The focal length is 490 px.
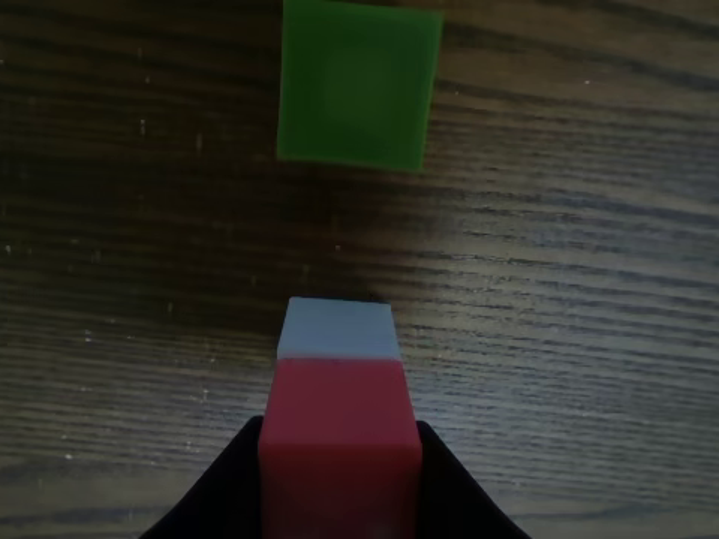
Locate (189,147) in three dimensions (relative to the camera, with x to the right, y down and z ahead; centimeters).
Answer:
(-3.9, -2.8, 11.0)

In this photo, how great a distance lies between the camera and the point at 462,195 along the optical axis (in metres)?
0.117

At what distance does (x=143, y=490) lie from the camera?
0.144m

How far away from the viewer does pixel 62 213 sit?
0.114 metres

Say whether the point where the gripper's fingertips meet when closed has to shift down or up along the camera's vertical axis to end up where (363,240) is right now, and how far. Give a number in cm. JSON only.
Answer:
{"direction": "up", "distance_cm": 4.3}

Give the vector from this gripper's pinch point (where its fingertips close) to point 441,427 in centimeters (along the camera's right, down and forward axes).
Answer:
(2.8, 0.9, 4.4)

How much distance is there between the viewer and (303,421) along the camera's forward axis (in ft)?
0.267

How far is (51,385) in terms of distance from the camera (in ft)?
0.427

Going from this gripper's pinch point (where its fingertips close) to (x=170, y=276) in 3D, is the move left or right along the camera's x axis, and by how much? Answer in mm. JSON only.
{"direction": "left", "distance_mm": 43}

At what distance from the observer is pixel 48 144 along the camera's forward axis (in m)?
0.108

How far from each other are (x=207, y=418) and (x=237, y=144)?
0.254 ft

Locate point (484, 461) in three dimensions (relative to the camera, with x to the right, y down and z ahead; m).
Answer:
(0.037, 0.057, 0.145)

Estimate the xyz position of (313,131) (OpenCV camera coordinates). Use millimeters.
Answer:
(-8, -24, 84)

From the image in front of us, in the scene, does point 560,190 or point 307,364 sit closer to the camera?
point 307,364

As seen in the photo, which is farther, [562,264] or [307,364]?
[562,264]

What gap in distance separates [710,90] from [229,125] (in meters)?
0.107

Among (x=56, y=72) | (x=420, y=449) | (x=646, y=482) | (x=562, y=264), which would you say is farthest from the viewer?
(x=646, y=482)

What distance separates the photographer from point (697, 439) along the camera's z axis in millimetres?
145

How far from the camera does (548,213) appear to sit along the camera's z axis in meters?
0.119

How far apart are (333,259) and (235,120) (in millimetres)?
40

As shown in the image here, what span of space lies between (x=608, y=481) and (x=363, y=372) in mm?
102

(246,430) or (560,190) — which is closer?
(246,430)

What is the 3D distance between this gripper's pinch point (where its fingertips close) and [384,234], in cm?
5.1

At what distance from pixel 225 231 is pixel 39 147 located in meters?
0.047

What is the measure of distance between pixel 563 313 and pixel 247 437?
0.087m

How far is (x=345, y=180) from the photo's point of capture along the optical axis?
11.4 cm

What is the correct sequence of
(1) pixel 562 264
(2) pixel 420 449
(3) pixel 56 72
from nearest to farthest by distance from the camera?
(2) pixel 420 449 → (3) pixel 56 72 → (1) pixel 562 264
